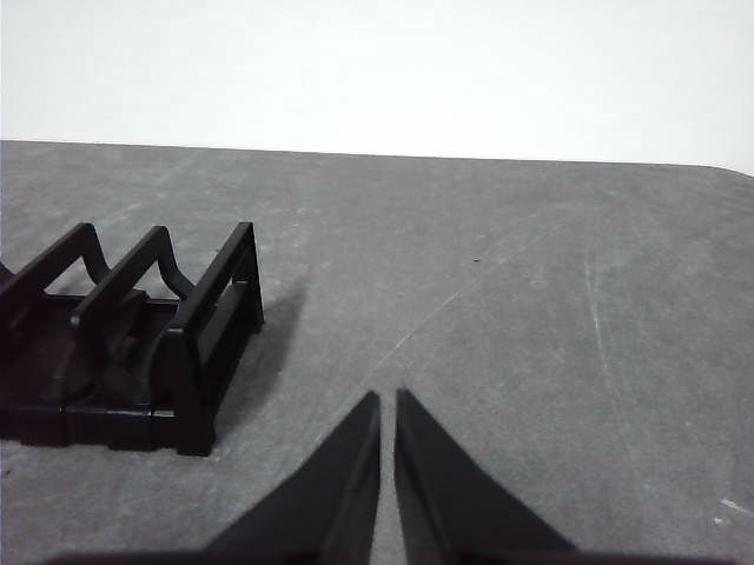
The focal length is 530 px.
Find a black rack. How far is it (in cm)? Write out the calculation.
Position in the image: (119, 367)
Endpoints: (131, 248), (131, 449)
Size in the image = 449 - 248 = 201 px
Physical size ≈ 10.7 cm
Depth = focal length * physical size / size in the image = 530 * 10.7 / 201 = 28.2 cm
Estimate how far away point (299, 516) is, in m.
0.073
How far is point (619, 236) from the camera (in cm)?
51.8
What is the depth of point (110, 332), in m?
0.304
